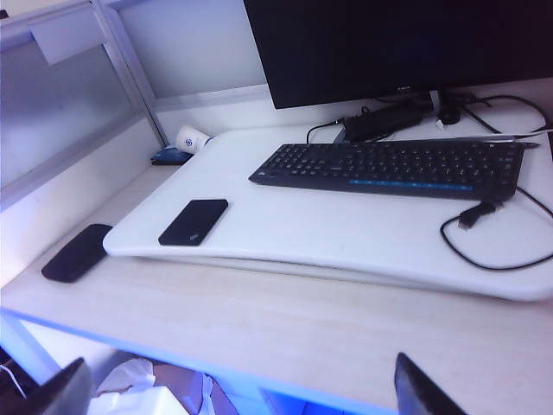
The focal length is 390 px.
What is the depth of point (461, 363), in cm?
42.1
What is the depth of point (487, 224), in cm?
49.9
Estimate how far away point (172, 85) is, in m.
1.067
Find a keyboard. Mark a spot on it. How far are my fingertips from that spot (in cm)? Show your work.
Where the fingertips would meet: pixel (244, 359), depth ~ 9.6 cm
Keyboard: pixel (479, 170), depth ~ 56.1 cm
Forward = object depth - fingertip depth = 56.1 - 9.6 = 46.5 cm
Right of the fingertips ~ 28.9 cm
Down from the fingertips ~ -8.8 cm
Total distance = sqrt(forward**2 + right**2 + down**2) = sqrt(46.5**2 + 28.9**2 + (-8.8)**2) = 55.5 cm
